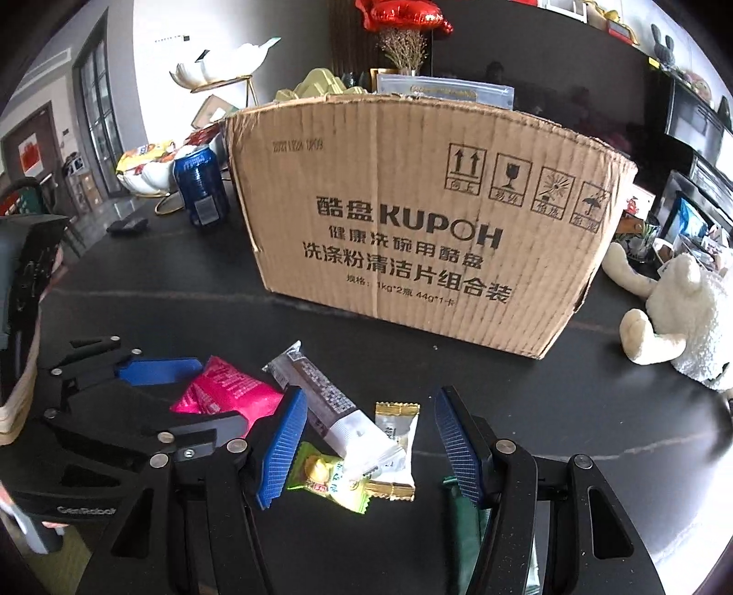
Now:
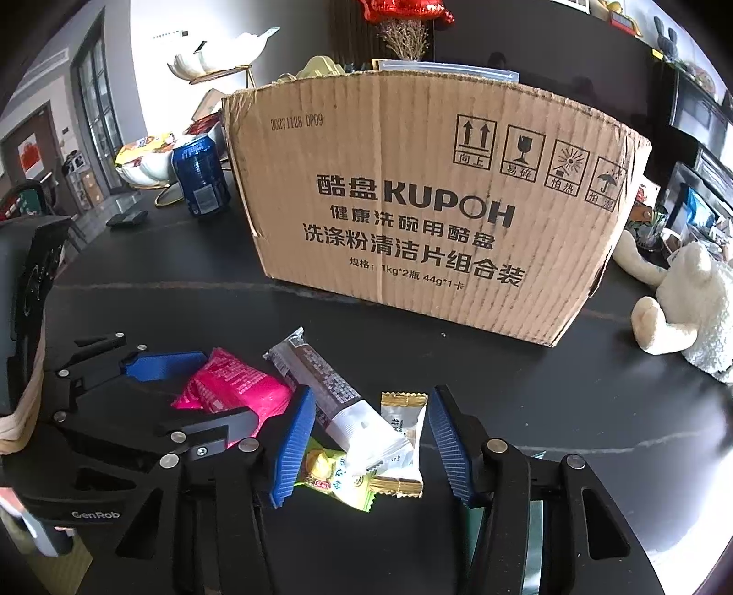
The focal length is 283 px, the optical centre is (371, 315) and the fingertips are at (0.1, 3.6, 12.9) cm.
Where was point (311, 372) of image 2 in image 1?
[309, 384]
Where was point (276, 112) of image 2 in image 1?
[278, 135]
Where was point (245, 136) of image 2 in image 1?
[248, 157]
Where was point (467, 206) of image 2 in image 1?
[458, 229]
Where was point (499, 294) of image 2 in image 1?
[487, 311]
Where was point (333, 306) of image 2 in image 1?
[330, 320]
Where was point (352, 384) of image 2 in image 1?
[348, 395]
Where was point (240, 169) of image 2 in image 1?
[243, 188]
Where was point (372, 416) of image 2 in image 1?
[367, 425]
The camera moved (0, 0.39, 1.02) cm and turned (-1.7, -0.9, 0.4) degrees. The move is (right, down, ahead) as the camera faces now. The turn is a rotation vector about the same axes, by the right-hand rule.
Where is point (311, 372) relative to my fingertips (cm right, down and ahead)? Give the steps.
Same point in image 1: (309, 384)
Lens distortion: small
With the camera's turn undone = (309, 384) rotated by (1.7, 0.9, -0.4) degrees = (314, 375)
Disparity in x = 314 − 311 = 3 px, too small to triangulate
Depth ≈ 15.4 cm
Right of the camera = (x − centre x) × depth / focal length = (311 − 371) × 15.4 / 283 = -3.3 cm
Down from the camera = (y − centre y) × depth / focal length = (372 − 315) × 15.4 / 283 = 3.1 cm
Offset = (right, down, depth) − fingertips = (-3.3, 3.1, 15.4) − (0.1, 3.6, 12.9) = (-3.4, -0.5, 2.5) cm
Would closing now pinch that exact spot? no
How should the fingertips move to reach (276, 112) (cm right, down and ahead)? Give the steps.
Same point in image 1: (278, 135)
Lens distortion: too large to triangulate
Depth ≈ 11.3 cm
Right of the camera ≈ -4.9 cm
Down from the camera ≈ -10.6 cm
Offset = (right, down, depth) − fingertips = (-4.9, -10.6, 11.3) − (0.1, 3.6, 12.9) = (-5.0, -14.2, -1.6) cm
Would closing now pinch that exact spot? no
